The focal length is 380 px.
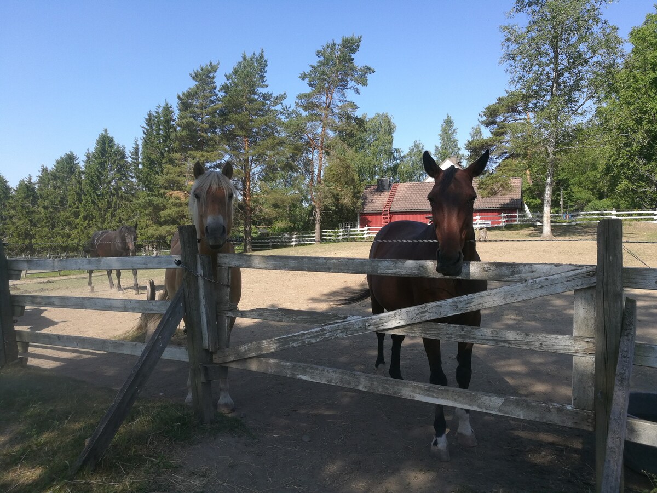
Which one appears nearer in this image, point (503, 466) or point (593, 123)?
point (503, 466)

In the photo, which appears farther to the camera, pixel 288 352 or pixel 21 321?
pixel 21 321

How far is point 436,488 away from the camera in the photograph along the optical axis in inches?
104

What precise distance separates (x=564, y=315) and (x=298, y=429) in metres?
6.30

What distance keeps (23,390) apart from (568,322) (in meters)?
8.16

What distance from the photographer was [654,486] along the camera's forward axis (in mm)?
2391

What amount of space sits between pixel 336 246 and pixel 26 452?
78.8ft

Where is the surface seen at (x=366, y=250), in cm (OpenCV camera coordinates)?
(211, 23, 2159)

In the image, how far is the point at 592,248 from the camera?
1717 cm

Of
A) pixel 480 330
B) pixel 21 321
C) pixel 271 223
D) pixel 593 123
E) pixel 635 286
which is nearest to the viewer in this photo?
pixel 635 286

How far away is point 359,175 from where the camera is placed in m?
51.5

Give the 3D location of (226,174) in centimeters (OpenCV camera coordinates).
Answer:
(-107, -76, 405)

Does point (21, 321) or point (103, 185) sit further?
point (103, 185)

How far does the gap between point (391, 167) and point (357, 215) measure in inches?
610

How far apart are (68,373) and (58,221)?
1784 inches

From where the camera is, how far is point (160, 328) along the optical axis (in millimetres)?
3277

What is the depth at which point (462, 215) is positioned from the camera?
2654 mm

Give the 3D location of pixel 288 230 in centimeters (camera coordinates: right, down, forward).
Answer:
(-455, -185, 4397)

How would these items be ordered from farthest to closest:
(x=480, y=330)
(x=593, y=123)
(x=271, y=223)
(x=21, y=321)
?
(x=271, y=223) → (x=593, y=123) → (x=21, y=321) → (x=480, y=330)

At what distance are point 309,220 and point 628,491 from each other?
4117 centimetres

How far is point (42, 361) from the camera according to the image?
5.84 m

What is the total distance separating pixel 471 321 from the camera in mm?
3188

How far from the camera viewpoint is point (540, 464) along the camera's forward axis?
2.88 m
